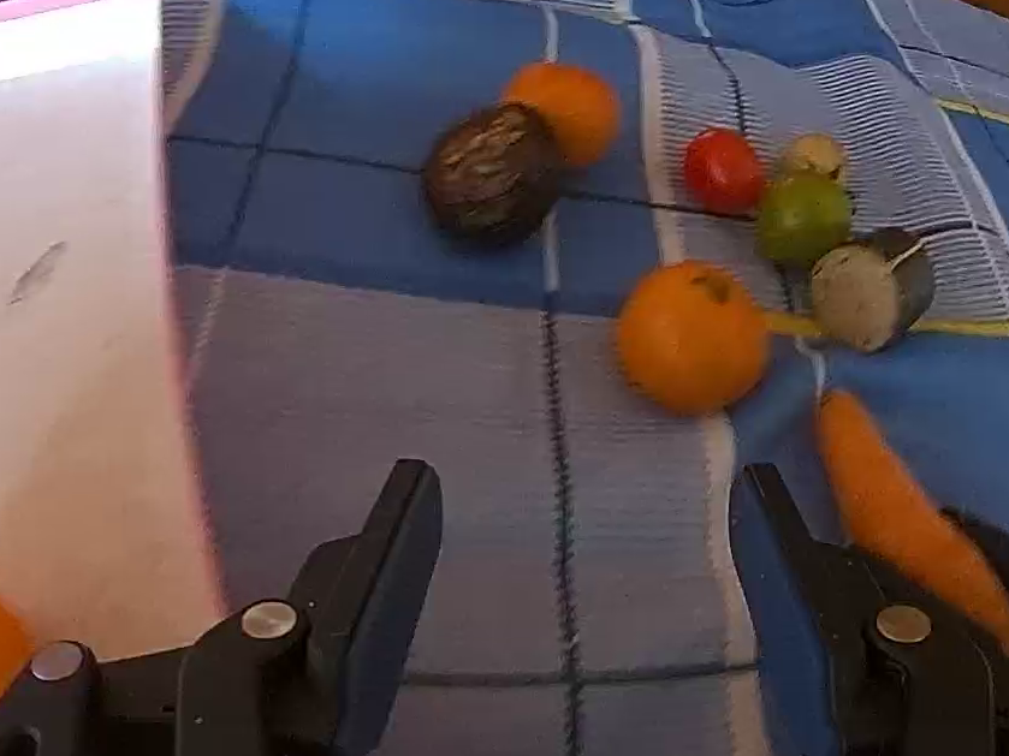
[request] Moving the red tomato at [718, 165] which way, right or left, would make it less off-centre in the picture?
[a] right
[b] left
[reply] [b]
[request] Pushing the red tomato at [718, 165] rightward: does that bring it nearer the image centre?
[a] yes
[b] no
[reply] [b]
